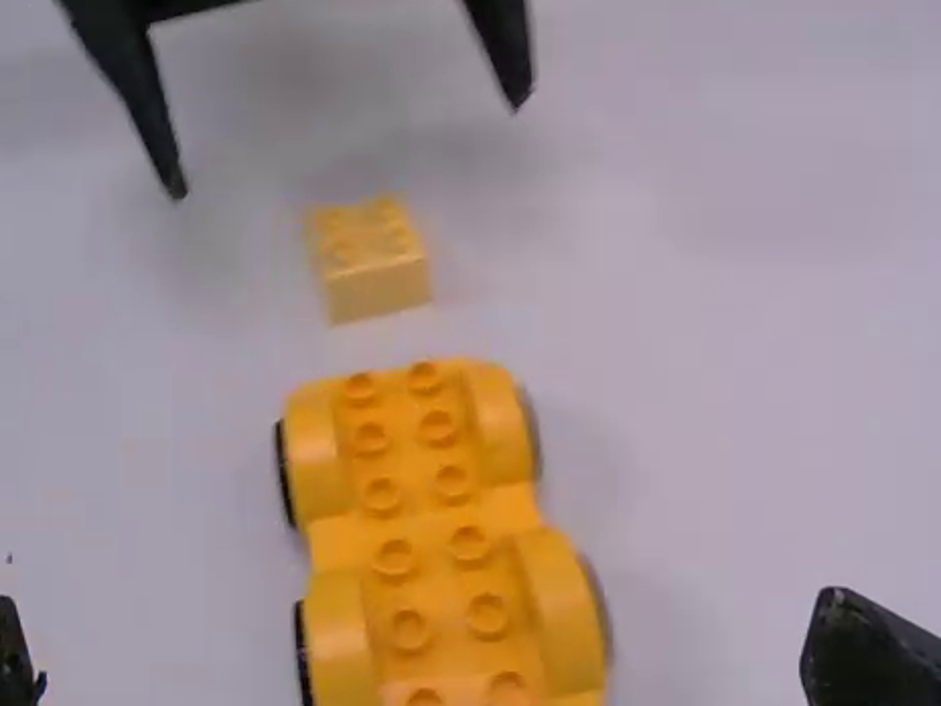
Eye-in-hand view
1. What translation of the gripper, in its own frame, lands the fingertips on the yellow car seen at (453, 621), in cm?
0.7 right / 4.5 down / 4.7 forward
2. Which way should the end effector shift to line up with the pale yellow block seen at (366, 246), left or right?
left
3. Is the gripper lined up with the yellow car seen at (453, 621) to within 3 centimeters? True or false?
False.
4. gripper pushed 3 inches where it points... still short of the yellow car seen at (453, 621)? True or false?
False.
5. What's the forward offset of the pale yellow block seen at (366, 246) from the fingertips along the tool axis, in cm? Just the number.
16.1
